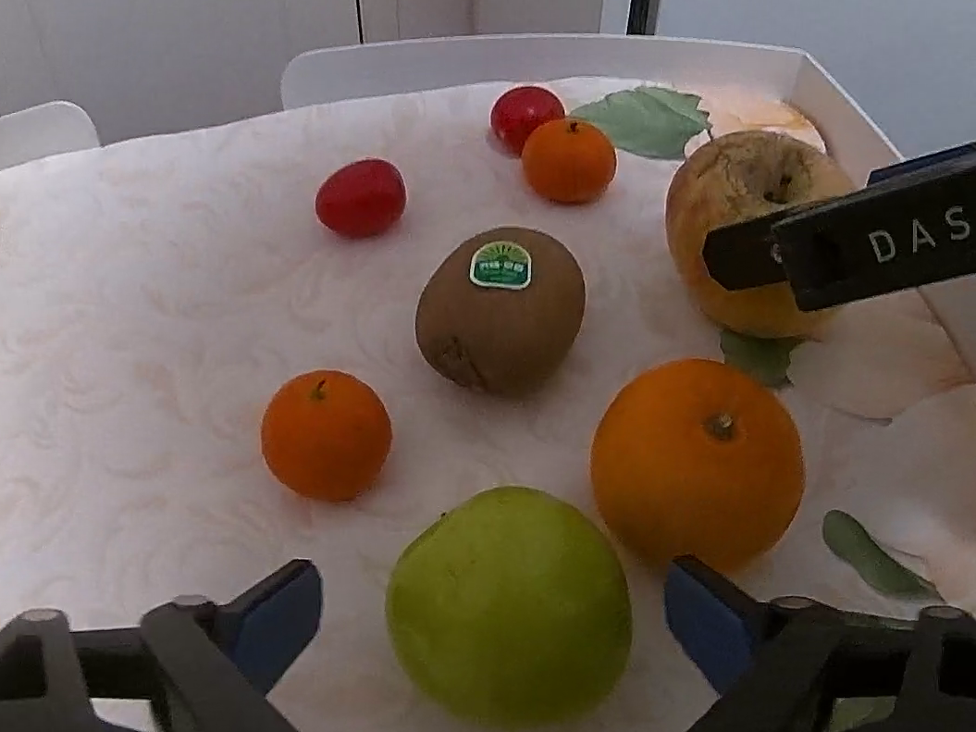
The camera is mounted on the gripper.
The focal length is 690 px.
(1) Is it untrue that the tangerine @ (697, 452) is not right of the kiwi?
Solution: Yes
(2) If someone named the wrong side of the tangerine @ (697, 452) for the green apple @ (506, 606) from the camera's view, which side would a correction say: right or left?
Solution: Left
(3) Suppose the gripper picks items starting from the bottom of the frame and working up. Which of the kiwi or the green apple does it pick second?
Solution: The kiwi
